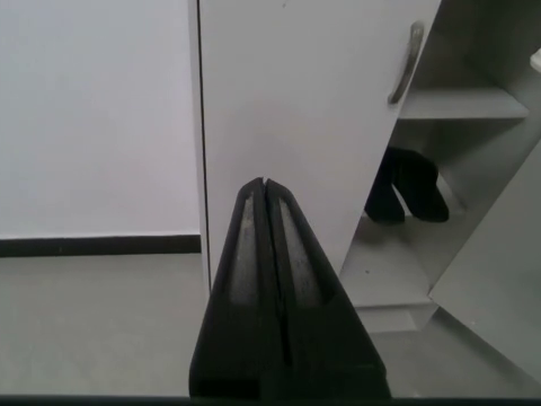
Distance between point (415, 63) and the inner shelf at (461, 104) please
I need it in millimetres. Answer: They're about 208mm apart.
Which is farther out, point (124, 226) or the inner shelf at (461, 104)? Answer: It's point (124, 226).
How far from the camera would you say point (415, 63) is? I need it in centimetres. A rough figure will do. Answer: Roughly 43cm from the viewpoint.
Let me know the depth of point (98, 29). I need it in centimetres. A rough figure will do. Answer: Close to 62cm.
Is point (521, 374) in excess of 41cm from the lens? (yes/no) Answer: Yes
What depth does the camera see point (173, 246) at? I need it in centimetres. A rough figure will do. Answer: About 102cm.
